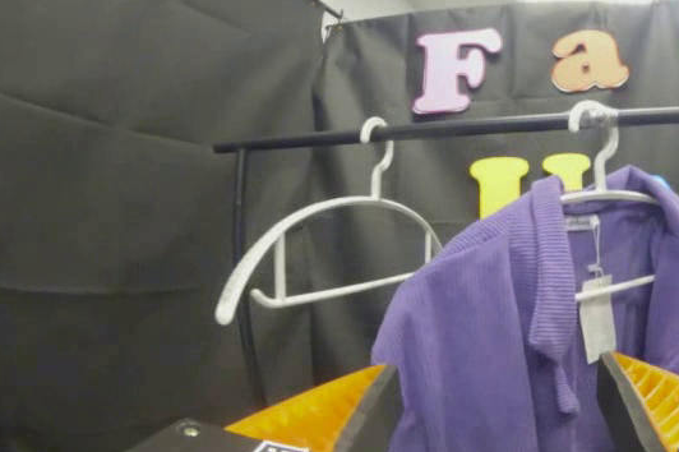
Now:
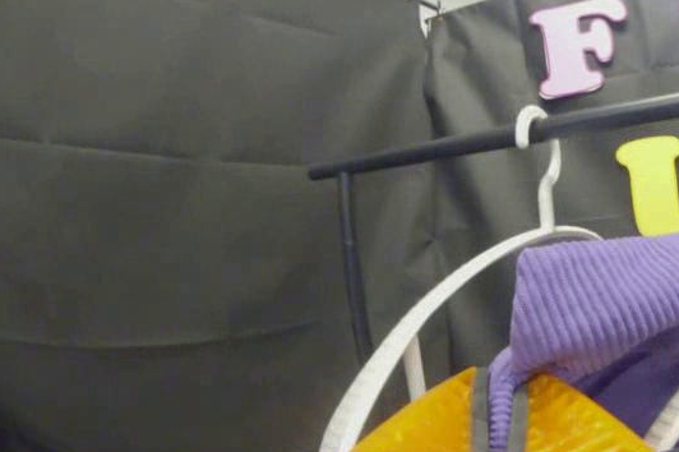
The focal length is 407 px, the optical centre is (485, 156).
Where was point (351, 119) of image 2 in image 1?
[245, 109]
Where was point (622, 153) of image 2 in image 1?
[475, 168]
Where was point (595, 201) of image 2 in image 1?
[446, 207]
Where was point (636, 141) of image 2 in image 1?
[488, 158]
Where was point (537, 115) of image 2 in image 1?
[381, 122]
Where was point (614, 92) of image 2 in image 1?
[472, 113]
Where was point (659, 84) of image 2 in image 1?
[515, 112]
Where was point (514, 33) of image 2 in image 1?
[401, 51]
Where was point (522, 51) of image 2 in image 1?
[405, 68]
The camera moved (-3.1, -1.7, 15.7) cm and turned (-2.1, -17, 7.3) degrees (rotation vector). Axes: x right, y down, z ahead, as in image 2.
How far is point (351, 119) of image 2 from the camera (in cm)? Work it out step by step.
Match in image 1: (245, 109)
Lens distortion: too large to triangulate
Depth ≈ 100.5 cm
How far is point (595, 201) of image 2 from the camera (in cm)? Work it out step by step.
Match in image 1: (446, 207)
Lens distortion: too large to triangulate
Depth ≈ 94.5 cm
